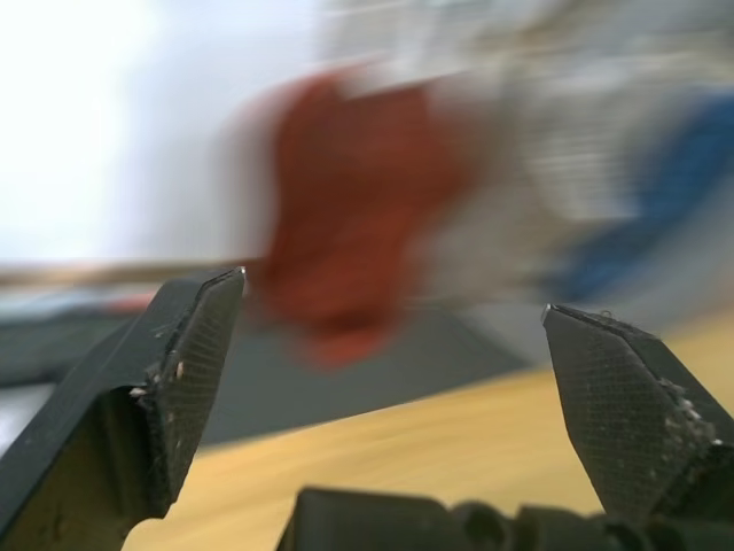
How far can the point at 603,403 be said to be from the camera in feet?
0.262

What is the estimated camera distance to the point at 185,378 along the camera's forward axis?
0.220ft

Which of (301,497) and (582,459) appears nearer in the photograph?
(301,497)

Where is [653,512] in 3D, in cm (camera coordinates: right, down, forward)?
(4.4, 3.6, 6.8)

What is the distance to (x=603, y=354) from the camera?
0.267 feet

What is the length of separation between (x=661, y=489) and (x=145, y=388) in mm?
75

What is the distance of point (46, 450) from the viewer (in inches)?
2.09

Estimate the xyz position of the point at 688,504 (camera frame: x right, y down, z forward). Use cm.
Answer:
(4.6, 3.3, 6.3)

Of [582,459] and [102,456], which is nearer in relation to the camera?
[102,456]

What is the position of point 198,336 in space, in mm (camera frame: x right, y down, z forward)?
(-26, 10, 72)

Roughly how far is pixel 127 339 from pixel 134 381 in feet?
0.033

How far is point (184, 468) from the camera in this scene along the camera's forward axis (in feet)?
0.238

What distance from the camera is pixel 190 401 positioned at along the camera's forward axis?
7.1 cm

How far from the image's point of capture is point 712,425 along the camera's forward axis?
6.1 cm

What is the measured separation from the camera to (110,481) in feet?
0.199

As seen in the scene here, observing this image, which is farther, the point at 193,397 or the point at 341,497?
the point at 193,397

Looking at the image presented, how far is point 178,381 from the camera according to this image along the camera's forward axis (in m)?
0.065

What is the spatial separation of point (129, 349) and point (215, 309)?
1.8 cm

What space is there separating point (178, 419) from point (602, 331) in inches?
2.97
